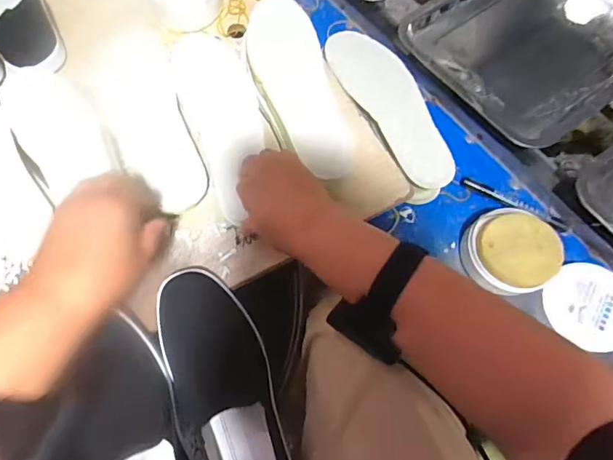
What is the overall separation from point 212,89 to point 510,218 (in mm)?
394

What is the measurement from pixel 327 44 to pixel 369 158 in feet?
0.662

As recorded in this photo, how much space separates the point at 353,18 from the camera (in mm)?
695

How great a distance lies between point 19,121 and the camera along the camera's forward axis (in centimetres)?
44.6

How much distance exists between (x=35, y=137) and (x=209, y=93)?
210 mm

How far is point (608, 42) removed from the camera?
0.689m

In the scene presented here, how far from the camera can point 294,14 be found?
0.535m

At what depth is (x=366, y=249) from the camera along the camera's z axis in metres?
0.348

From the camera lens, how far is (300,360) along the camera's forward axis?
485 mm

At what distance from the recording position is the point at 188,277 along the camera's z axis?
439mm

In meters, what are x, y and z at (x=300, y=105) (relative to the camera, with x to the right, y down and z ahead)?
(-0.010, -0.147, 0.492)

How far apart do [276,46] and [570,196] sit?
426mm

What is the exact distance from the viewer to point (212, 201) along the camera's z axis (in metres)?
0.488

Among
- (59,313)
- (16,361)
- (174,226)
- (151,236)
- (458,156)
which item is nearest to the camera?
(16,361)

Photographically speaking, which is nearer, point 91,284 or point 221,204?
point 91,284

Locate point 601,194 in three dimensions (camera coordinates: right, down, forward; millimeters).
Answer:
(362, -44, 575)

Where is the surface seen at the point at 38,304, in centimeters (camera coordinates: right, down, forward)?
(-17.2, 4.8, 24.2)

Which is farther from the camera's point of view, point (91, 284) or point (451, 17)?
point (451, 17)

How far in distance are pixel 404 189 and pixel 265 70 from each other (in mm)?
226

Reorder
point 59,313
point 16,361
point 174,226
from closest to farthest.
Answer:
point 16,361, point 59,313, point 174,226

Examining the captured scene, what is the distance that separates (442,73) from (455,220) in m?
0.214

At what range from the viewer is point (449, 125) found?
0.649m

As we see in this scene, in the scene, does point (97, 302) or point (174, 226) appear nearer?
point (97, 302)
